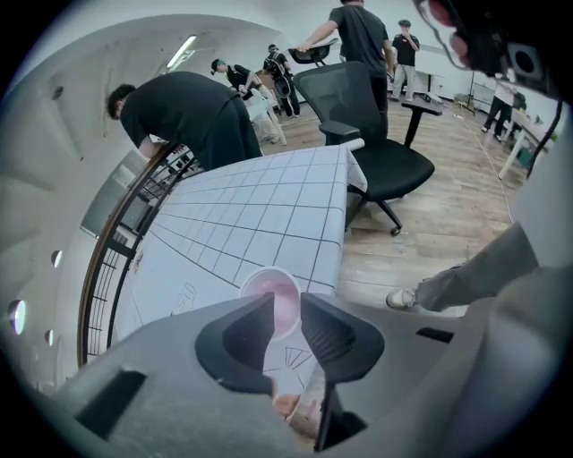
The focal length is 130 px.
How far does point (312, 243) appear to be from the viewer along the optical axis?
0.752 feet

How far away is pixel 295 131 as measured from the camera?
2.235 metres

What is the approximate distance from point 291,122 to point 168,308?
11.408ft

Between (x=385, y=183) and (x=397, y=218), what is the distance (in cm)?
44.0

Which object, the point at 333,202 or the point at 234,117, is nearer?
the point at 333,202

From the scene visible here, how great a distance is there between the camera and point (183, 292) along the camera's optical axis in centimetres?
27.3

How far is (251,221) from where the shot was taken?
0.307m

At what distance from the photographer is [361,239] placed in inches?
36.39

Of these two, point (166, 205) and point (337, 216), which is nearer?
point (337, 216)

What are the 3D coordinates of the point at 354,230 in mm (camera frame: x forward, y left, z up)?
(978, -531, -26)

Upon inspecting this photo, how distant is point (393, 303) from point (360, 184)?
2.339ft

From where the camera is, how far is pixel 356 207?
37.38 inches

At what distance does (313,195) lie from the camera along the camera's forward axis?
0.282 m

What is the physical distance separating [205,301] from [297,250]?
0.729 ft

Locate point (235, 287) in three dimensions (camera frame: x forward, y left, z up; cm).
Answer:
(23.6, 9.5, -11.6)

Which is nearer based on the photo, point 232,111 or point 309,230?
point 309,230

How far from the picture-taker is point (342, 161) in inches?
12.23
